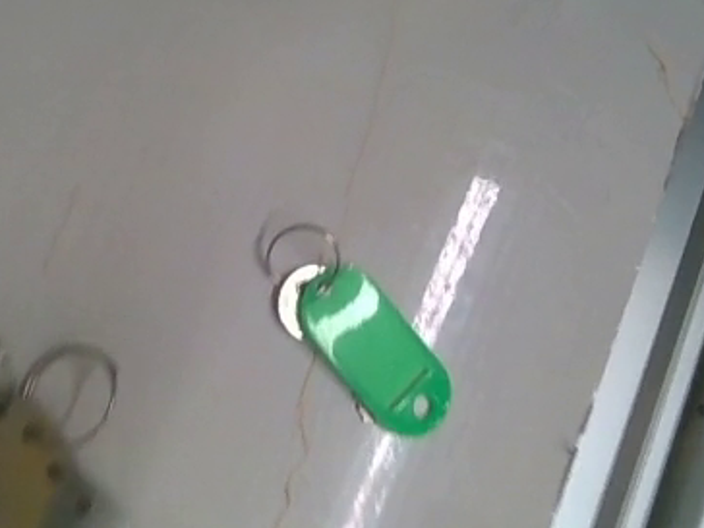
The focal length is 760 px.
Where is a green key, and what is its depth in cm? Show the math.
Pixel: (352, 322)
Endpoints: (314, 278), (436, 426)
Span in the image = √((436 - 314)² + (426 - 278)²) = 192 px
True span ≈ 4.8 cm
Depth = focal length · true span / span in the image = 760 · 4.8 / 192 = 19.0 cm
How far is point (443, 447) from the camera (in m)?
0.19
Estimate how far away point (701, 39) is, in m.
0.22
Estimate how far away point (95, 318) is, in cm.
17.5
